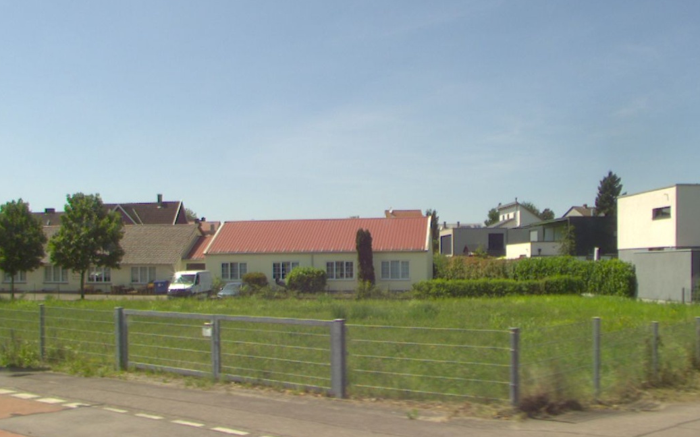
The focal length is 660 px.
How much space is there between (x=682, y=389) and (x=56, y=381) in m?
10.5

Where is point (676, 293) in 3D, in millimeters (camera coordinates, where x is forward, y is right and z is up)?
(36478, 17825, -3982)

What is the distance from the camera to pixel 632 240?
1843 inches

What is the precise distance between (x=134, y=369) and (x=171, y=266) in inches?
2037

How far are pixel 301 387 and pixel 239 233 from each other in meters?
56.0

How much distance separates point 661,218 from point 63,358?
131 ft

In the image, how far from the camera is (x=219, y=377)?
10412 mm

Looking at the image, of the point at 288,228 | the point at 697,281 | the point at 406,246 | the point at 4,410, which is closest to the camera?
the point at 4,410

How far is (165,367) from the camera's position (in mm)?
11247

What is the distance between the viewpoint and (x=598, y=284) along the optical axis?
44087 mm

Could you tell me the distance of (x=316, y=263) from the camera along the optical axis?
5999 centimetres

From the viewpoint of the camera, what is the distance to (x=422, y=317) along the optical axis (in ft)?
91.1

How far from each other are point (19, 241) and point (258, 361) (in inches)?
1870

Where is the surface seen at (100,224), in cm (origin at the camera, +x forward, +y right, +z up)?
(5120, -1942, -51)

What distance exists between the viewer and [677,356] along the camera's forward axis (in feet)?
39.9

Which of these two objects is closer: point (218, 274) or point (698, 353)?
point (698, 353)

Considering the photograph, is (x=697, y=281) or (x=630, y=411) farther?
(x=697, y=281)

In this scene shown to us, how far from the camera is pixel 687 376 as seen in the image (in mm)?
12313

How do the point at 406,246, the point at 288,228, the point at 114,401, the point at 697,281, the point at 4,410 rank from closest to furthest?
the point at 4,410
the point at 114,401
the point at 697,281
the point at 406,246
the point at 288,228

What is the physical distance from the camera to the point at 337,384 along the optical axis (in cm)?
905

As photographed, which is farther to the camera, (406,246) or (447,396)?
(406,246)

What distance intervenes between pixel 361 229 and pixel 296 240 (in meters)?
7.76

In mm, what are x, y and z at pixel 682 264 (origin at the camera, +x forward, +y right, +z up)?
(36138, 17867, -2443)
